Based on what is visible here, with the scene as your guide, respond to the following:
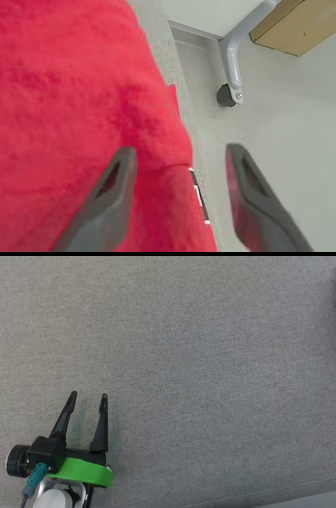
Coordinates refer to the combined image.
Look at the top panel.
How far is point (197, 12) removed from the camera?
81.1cm

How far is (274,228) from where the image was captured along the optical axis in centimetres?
7.5

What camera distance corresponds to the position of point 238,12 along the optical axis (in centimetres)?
84.2

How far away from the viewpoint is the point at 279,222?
0.248 ft

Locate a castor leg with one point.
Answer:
(229, 74)

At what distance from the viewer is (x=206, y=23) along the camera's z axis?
2.812ft

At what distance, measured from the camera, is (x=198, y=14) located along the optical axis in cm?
81.6

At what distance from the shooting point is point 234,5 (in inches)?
31.86

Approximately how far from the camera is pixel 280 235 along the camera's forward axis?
7.3cm
